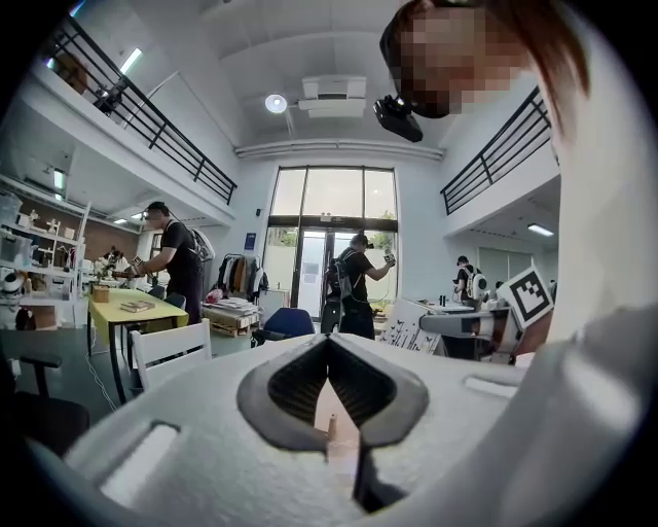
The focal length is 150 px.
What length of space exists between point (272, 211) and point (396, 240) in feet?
11.51

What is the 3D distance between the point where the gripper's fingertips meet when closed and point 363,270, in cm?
146.7

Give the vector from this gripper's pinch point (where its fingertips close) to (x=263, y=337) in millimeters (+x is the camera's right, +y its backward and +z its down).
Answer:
(-534, -1027, 577)

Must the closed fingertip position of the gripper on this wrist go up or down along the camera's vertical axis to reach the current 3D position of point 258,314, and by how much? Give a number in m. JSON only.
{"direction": "down", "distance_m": 1.104}

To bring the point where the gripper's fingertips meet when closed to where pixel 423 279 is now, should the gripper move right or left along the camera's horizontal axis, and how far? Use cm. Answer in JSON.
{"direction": "right", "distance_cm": 227.3}

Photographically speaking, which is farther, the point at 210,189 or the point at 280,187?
the point at 280,187

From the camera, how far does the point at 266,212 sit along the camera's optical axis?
13.136 ft

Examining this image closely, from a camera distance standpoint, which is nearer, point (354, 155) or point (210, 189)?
point (210, 189)

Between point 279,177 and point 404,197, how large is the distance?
3740 mm

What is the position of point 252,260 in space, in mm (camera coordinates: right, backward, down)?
(-1814, -3498, 27)

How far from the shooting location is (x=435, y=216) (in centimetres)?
356.5

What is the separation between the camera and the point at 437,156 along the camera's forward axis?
3.43 m

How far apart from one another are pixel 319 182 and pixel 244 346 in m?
4.37

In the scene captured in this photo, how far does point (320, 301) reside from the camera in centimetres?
382.3

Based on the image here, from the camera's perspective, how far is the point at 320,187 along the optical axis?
13.948ft

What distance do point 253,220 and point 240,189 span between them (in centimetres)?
125.0

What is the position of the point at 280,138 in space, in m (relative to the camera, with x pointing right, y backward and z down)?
(-1.494, -3.990, -3.764)

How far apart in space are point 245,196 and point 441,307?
537.7 cm

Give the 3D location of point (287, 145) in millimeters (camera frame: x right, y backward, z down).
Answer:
(-1177, -3805, -3279)

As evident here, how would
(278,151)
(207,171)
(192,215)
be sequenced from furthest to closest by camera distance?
(278,151), (192,215), (207,171)

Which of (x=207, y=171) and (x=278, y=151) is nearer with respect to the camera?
(x=207, y=171)

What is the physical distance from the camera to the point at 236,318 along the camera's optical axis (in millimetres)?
2410

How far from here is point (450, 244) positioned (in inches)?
134.82

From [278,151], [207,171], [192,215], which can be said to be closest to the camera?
[207,171]

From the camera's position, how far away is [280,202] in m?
4.29

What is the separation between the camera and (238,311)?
8.379 feet

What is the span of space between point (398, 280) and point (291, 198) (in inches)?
144.67
